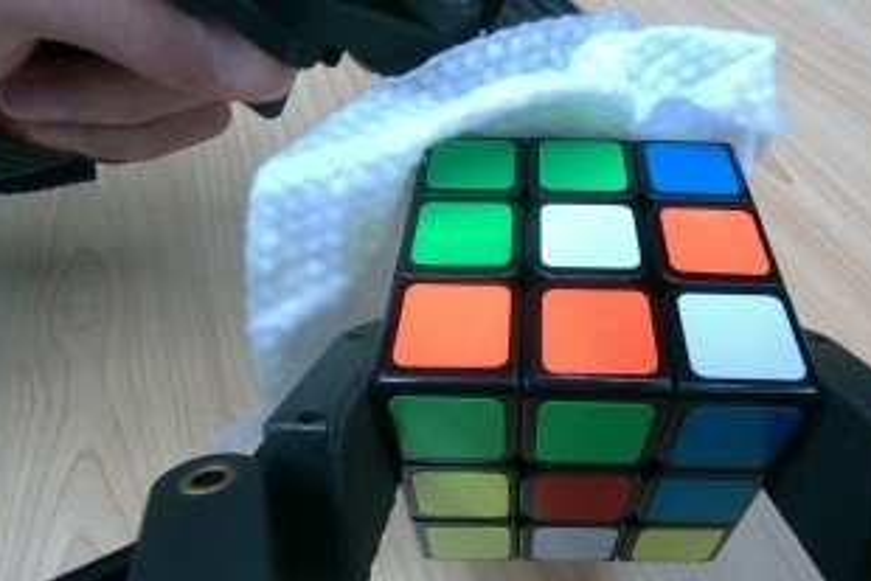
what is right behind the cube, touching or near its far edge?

a crumpled white sheet

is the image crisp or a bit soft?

a bit soft, low resolution

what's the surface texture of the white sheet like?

It has a bumpy, dimpled texture all over, like bubble wrap or quilted cloth.

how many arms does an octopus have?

eight

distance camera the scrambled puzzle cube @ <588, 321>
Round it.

About 7 centimeters from the camera.

